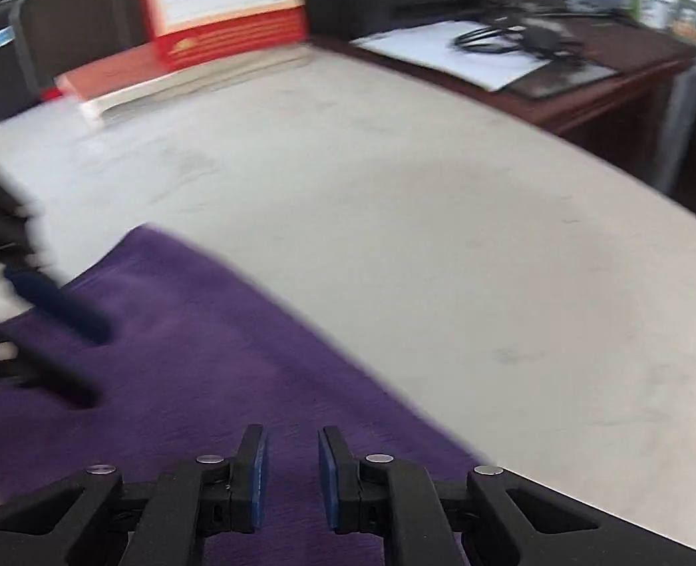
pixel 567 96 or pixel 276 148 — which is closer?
pixel 276 148

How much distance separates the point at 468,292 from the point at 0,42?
61.8 centimetres

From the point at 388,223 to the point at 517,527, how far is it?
26.3 centimetres

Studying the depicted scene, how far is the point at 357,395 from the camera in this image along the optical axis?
0.614 ft

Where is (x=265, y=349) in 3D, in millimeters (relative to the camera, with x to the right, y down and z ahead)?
(-38, 31, 226)

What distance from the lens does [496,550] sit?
0.069 metres

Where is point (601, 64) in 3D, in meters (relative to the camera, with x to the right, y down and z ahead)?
(0.456, -0.388, 0.738)

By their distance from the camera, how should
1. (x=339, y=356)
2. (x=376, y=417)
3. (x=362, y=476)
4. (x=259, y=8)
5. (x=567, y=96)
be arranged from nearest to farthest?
(x=362, y=476), (x=376, y=417), (x=339, y=356), (x=259, y=8), (x=567, y=96)

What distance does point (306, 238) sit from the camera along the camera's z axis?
307 mm

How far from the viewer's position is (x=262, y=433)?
116 millimetres

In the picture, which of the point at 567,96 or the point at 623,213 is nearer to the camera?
the point at 623,213

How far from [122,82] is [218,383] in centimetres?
43.1

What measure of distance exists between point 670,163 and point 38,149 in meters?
1.761

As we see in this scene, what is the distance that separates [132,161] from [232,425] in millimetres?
311

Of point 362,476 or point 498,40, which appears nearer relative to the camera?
point 362,476

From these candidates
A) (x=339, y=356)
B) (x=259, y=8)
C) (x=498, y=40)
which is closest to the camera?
(x=339, y=356)

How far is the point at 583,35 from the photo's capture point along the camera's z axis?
0.906 meters

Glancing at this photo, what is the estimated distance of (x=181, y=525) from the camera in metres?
0.065

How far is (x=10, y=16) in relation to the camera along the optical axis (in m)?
0.451

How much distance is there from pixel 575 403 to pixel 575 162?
256mm

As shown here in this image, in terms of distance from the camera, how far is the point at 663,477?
0.595 feet

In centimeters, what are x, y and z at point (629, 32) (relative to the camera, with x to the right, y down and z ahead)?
(76.3, -67.1, 104.9)

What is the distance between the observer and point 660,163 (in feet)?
4.853
